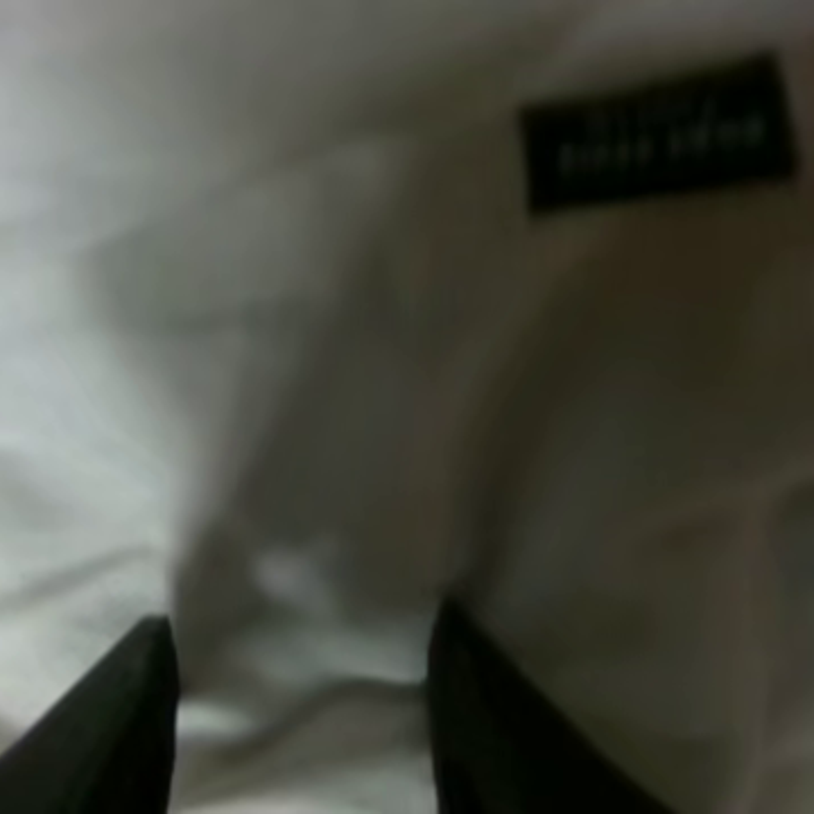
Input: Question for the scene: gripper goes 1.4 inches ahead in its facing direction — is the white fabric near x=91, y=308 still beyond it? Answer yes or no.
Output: No
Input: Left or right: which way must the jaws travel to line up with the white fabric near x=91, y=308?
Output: Left, judging by the image.
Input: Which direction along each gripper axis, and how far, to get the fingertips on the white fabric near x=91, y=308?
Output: Shift 1.1 inches left, 1.7 inches up and 0.8 inches forward.
